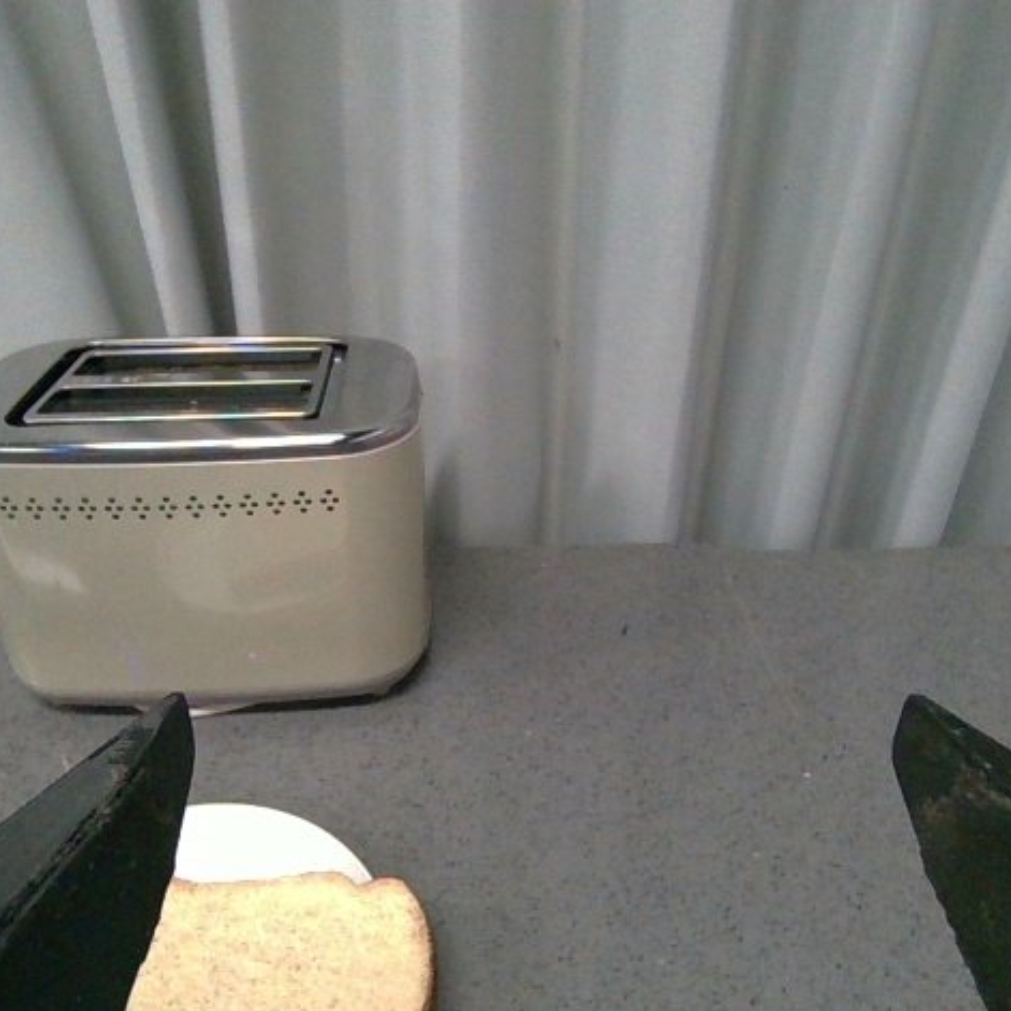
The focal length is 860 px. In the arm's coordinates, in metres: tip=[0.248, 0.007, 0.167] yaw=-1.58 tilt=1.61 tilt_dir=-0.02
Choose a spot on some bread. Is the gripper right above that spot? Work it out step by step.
Bread: at (295, 954)
Going straight down, the gripper lands: below the picture
Gap right in the picture ~ -0.082 m
Gap up in the picture ~ 0.152 m
Picture right, in the arm's axes = (cos(yaw), sin(yaw)) = (cos(-1.58), sin(-1.58)) = (-0.009, -1.000)
Picture up, in the arm's axes = (-sin(yaw), cos(yaw)) = (1.000, -0.009)
Move = gap right * picture right + gap up * picture up = -0.082 * (-0.009, -1.000) + 0.152 * (1.000, -0.009) = (0.153, 0.081) m
New position = tip + move = (0.248, 0.007) + (0.153, 0.081) = (0.401, 0.088) m
Length of the move = sqrt(0.153**2 + 0.081**2) = 0.173 m
Lined up (within 0.02 m)? 0.173 >= 0.02, so no
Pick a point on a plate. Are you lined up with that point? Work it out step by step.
Plate: at (228, 842)
Going straight down, the gripper lands: below the picture
Gap right in the picture ~ -0.127 m
Gap up in the picture ~ 0.221 m
Picture right, in the arm's axes = (cos(yaw), sin(yaw)) = (cos(-1.58), sin(-1.58)) = (-0.009, -1.000)
Picture up, in the arm's axes = (-sin(yaw), cos(yaw)) = (1.000, -0.009)
Move = gap right * picture right + gap up * picture up = -0.127 * (-0.009, -1.000) + 0.221 * (1.000, -0.009) = (0.222, 0.125) m
New position = tip + move = (0.248, 0.007) + (0.222, 0.125) = (0.470, 0.132) m
Length of the move = sqrt(0.222**2 + 0.125**2) = 0.255 m
Lined up (within 0.02 m)? 0.255 >= 0.02, so no
